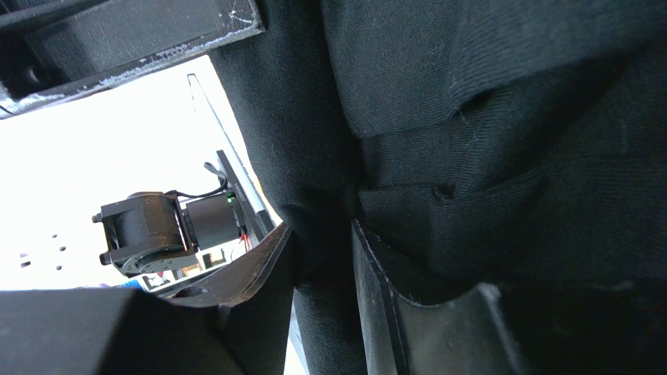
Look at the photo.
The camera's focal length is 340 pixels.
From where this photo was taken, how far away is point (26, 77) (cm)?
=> 10.6 cm
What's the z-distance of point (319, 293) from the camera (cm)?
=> 14.5 cm
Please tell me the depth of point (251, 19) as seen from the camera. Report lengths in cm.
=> 11.0 cm
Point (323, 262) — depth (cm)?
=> 14.6 cm
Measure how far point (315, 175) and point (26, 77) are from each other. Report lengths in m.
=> 0.100 m
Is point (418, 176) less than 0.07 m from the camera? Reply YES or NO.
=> NO
